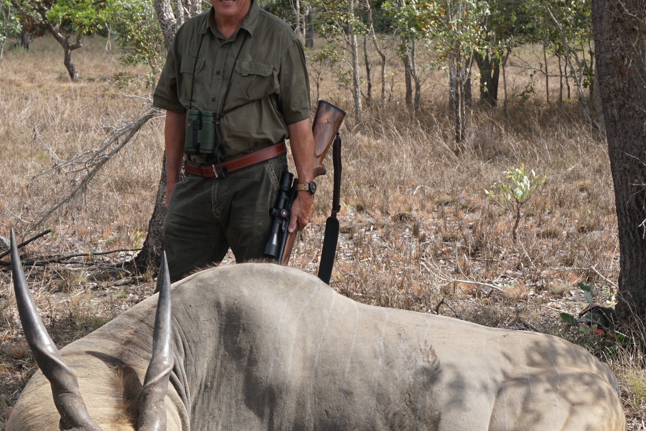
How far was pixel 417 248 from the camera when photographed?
9.34 metres

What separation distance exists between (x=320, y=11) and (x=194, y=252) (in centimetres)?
1601

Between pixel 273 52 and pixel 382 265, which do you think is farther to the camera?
pixel 382 265

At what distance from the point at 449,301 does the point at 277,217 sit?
100 inches

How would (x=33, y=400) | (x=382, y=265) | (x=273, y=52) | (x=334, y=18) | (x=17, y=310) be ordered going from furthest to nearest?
(x=334, y=18), (x=382, y=265), (x=17, y=310), (x=273, y=52), (x=33, y=400)

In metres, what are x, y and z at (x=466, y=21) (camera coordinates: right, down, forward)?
(2.10, -2.81, 14.83)

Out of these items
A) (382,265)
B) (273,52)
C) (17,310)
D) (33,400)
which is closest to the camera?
(33,400)

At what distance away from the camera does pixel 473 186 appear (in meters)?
11.8

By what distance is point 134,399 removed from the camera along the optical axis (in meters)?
3.94

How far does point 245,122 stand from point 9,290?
10.6ft

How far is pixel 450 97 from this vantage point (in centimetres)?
1778

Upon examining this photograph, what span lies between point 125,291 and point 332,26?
39.1 ft

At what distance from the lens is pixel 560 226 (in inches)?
396

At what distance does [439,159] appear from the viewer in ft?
43.9

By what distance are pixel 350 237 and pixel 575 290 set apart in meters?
2.52

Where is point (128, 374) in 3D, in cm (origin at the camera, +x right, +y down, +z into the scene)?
(-80, 65, 405)

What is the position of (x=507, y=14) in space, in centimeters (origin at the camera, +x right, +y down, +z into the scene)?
(351, -380, 1927)

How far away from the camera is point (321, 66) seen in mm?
29807

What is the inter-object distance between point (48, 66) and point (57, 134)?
1969cm

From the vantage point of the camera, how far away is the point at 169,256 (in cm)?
582

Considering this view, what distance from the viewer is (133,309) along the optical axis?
179 inches

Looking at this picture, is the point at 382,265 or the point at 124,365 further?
the point at 382,265

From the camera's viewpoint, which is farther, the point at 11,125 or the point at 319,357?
the point at 11,125
